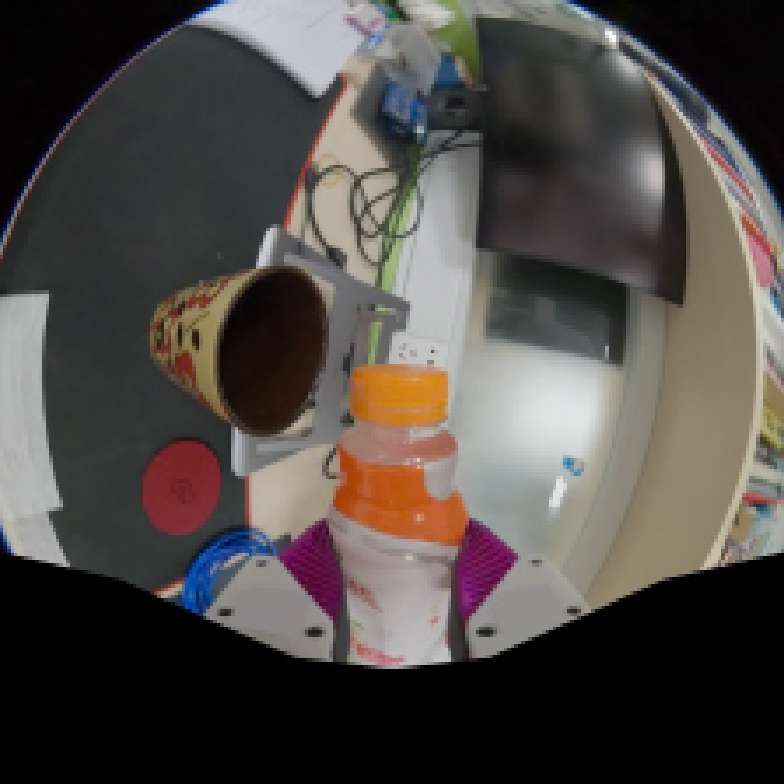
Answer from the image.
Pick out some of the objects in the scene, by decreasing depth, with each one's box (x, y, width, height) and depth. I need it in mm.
1. white power socket: [388, 332, 60, 39], 440 mm
2. black cable: [304, 130, 176, 143], 373 mm
3. gray laptop stand: [231, 228, 179, 248], 334 mm
4. blue cable: [182, 528, 94, 88], 207 mm
5. patterned paper cup: [150, 266, 179, 172], 200 mm
6. red round coaster: [144, 441, 76, 95], 192 mm

